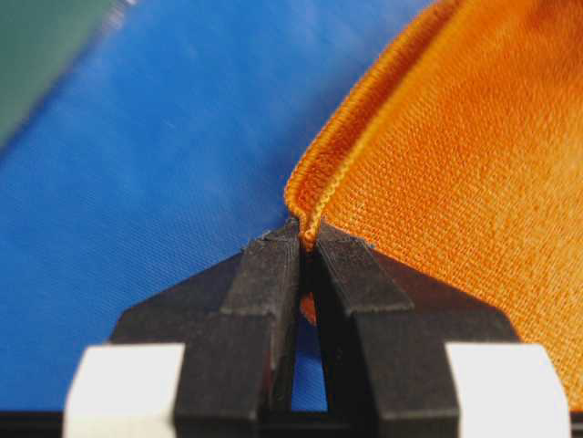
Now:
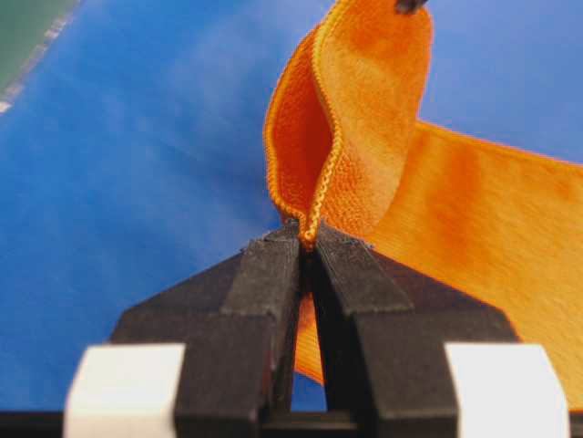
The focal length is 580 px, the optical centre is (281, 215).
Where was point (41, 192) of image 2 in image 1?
[201, 129]
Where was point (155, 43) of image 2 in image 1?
out of view
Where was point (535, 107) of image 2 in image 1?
out of view
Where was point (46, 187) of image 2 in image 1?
[208, 121]
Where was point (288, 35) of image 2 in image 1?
out of view
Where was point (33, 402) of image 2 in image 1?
out of view
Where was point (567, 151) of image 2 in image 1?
out of view
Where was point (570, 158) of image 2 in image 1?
out of view
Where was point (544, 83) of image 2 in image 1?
out of view
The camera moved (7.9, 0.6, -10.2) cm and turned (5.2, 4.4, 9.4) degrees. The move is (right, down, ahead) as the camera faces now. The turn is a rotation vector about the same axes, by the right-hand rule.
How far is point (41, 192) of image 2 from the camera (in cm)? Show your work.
Same point in image 1: (201, 129)
Lens distortion: small
With the camera's turn undone = (201, 129) rotated by (-5.2, -4.4, -9.4) degrees = (147, 199)
Shift in x = 147 - 41 = 106 px
Pixels from centre = 147 - 281 = -134 px
Depth = (focal length · move right - pixels from centre · move ahead) / shift = (580 · 7.9 - (-134) · (-10.2)) / 106 = (4582 - 1366.8) / 106 = 3215.2 / 106 = 30.3 cm
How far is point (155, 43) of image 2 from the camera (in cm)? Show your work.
Same point in image 1: out of view, so can't triangulate
Estimated depth ≈ 34.8 cm
